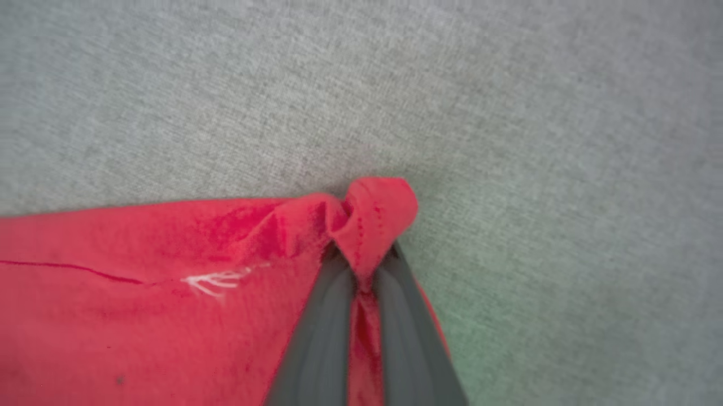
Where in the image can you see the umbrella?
Umbrella not found.
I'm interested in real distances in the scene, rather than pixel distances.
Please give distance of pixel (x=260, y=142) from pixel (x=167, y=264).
2.0 inches.
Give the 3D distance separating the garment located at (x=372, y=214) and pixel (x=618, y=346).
4.3 inches.
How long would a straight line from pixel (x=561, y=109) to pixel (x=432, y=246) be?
2.5 inches.
